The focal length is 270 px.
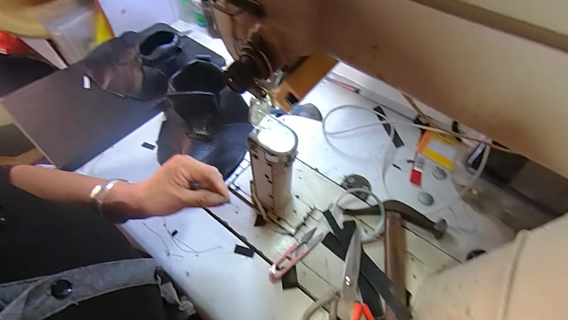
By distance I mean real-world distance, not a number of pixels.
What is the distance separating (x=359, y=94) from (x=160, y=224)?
49.4 centimetres

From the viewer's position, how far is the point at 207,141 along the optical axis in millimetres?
496

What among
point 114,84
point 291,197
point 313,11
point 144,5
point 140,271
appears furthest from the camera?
point 144,5

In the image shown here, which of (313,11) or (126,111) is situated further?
(126,111)

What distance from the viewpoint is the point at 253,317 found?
36.9 cm

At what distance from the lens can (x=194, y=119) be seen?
19.40 inches

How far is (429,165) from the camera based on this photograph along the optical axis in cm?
51.3

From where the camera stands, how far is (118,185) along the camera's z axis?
32.6 cm

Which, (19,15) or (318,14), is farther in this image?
(19,15)

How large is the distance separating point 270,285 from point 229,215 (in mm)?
126

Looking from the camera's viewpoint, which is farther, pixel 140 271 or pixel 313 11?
pixel 140 271

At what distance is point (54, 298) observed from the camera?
0.187 metres

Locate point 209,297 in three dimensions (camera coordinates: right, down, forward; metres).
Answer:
(-0.104, 0.191, 0.377)

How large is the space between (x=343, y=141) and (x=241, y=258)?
0.293m

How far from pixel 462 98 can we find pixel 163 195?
277 millimetres

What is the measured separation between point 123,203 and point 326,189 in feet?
1.003

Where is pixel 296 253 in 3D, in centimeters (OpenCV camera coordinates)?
(1.8, 14.2, 40.9)

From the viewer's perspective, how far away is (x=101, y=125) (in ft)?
1.781

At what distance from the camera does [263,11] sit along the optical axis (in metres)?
0.150

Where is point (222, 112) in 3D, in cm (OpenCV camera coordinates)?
(-11.6, -9.0, 51.1)

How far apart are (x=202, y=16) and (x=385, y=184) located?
620 mm

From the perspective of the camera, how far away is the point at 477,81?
0.384 ft

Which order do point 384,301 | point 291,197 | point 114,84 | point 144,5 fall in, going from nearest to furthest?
1. point 384,301
2. point 291,197
3. point 114,84
4. point 144,5
